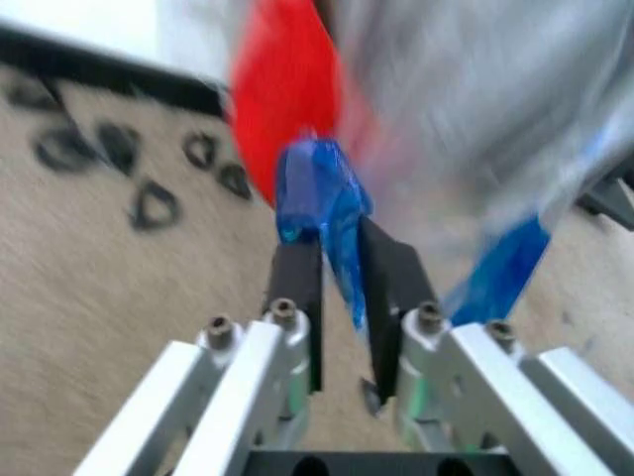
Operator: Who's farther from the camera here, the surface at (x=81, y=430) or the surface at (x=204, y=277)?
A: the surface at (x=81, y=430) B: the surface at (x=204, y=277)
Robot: B
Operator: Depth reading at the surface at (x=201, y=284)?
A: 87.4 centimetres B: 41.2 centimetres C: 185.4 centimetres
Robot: B
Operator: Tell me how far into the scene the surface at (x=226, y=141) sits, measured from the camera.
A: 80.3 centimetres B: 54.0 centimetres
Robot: B
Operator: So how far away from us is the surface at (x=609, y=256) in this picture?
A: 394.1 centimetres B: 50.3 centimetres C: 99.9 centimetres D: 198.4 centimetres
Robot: C
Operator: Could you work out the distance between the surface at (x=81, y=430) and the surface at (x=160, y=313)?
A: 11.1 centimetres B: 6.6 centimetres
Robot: A
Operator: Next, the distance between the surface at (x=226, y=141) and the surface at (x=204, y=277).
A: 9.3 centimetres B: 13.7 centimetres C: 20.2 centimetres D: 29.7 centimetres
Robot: C
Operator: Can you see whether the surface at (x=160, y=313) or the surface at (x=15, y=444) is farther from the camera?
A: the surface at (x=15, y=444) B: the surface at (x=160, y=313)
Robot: B
